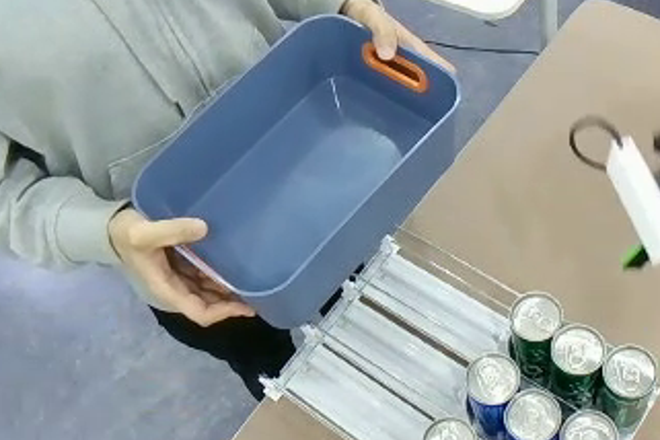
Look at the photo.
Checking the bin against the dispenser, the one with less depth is the bin.
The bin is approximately 27.3 cm in width.
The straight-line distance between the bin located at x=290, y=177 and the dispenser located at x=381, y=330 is 22.0 cm.
